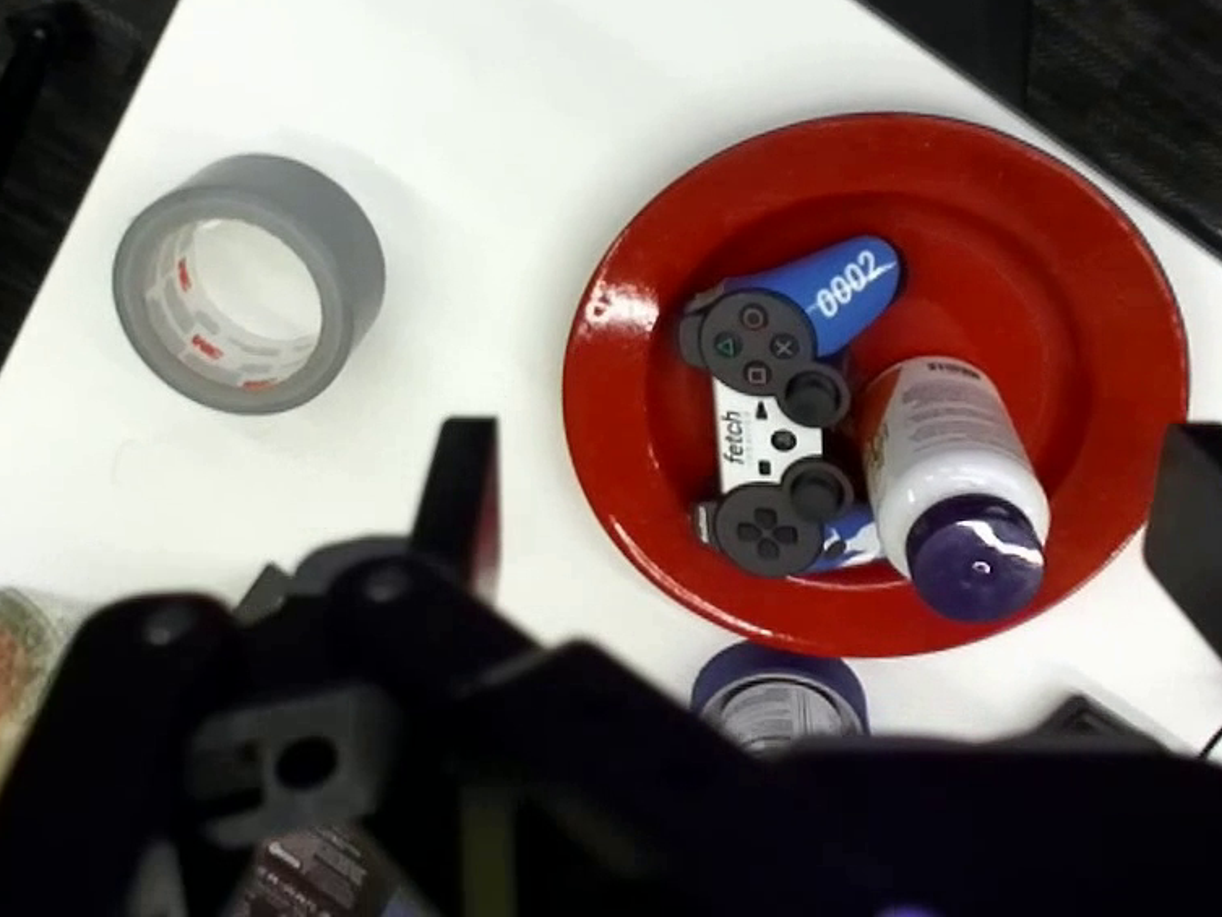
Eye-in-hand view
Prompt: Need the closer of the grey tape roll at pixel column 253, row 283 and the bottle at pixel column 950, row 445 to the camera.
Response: Between the grey tape roll at pixel column 253, row 283 and the bottle at pixel column 950, row 445, the lens is nearest to the bottle.

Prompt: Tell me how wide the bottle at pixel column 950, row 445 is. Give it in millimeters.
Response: The estimated width of the bottle at pixel column 950, row 445 is 62 mm.

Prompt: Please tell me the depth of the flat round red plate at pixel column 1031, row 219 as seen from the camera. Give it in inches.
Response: The camera is separated from the flat round red plate at pixel column 1031, row 219 by 19.0 in.

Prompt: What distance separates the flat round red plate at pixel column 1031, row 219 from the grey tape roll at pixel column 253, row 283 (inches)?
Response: The flat round red plate at pixel column 1031, row 219 and the grey tape roll at pixel column 253, row 283 are 13.3 in apart.

